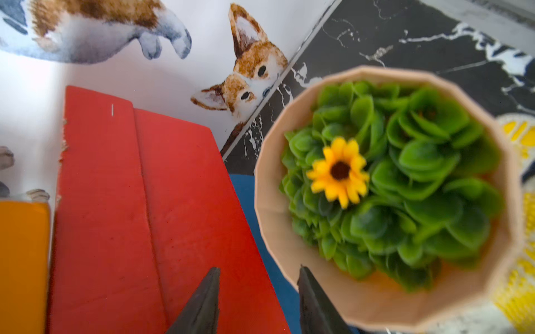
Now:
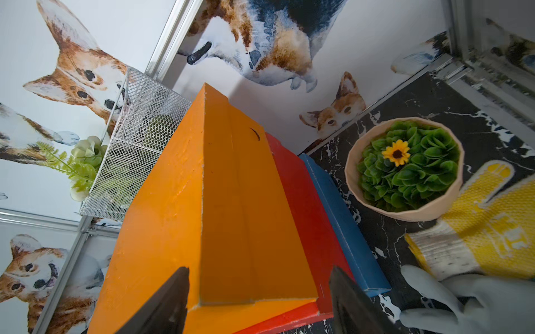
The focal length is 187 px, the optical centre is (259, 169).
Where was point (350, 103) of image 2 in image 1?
[263, 60]
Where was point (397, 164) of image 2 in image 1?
[344, 202]
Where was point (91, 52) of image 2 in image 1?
out of view
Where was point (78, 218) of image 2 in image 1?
out of view
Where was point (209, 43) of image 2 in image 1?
out of view
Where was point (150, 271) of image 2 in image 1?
out of view
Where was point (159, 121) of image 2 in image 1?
out of view
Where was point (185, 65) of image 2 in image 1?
out of view
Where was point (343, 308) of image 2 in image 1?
on the gripper
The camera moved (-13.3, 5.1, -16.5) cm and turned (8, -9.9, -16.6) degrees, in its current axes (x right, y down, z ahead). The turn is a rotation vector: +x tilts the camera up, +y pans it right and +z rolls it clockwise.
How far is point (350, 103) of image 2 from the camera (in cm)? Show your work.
Match in image 1: (263, 60)
Lens distortion: small, but non-square pixels can throw off triangulation
Depth by eye: about 47.2 cm
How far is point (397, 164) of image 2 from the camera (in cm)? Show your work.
Match in image 1: (344, 202)
Lens distortion: small
Without the rotation = (344, 202) rotated by (-8, 9.9, 16.6) degrees = (372, 266)
Disparity in y = 266 - 164 = 102 px
Pixels from centre = 266 - 169 = 97 px
Depth = (focal length * move down - pixels from centre * move ahead) / disparity = (187 * 5.1 - 97 * (-16.5)) / 102 = (953.7 - (-1600.5)) / 102 = 2554.2 / 102 = 25.0 cm
